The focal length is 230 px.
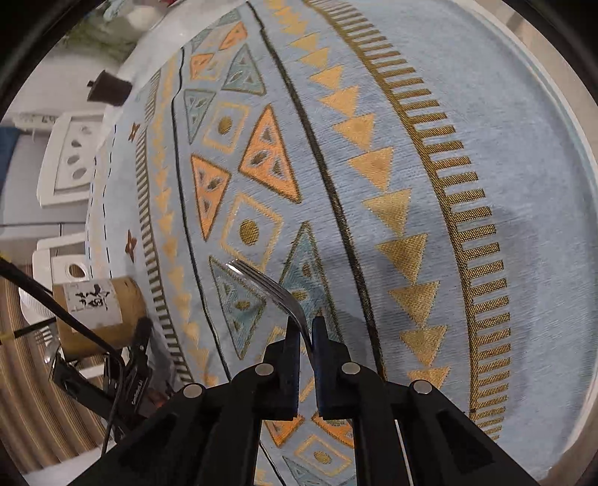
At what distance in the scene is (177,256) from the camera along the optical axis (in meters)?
0.188

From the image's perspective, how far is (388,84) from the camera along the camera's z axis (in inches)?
4.04

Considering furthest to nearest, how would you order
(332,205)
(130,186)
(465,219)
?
(130,186), (332,205), (465,219)

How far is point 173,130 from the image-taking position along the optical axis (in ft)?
0.610

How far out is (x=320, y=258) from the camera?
0.435 ft

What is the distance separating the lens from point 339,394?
0.229 feet

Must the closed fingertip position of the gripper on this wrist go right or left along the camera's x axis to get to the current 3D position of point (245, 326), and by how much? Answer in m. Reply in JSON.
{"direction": "left", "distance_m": 0.041}

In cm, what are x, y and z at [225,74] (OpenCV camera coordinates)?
(-7.1, -18.0, 15.4)

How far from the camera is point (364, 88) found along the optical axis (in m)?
0.109

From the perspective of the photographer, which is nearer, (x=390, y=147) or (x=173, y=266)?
(x=390, y=147)

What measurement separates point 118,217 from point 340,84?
12.65 inches

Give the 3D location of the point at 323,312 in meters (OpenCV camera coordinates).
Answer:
(0.014, 0.029, 0.134)

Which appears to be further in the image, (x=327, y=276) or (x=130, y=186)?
(x=130, y=186)

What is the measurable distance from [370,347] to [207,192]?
0.529ft

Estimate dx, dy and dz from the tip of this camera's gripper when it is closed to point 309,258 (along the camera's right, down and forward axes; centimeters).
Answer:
(0.4, -4.0, 0.6)

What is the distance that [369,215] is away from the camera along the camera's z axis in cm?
11.8

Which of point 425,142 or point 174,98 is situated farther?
point 174,98

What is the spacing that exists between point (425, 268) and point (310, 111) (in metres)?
0.119

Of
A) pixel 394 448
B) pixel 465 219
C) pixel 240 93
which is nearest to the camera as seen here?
pixel 394 448

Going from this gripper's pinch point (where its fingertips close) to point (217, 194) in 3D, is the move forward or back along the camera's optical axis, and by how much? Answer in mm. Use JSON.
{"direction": "forward", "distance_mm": 33}

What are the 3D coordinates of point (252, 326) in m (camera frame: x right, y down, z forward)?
(-0.034, 0.045, 0.158)

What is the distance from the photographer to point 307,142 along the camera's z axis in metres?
0.129

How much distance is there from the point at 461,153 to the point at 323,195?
0.086m

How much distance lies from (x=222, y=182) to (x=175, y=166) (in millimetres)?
73

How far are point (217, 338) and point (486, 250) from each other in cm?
19.8

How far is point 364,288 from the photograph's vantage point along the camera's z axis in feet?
0.403

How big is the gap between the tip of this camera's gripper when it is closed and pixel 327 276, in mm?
33
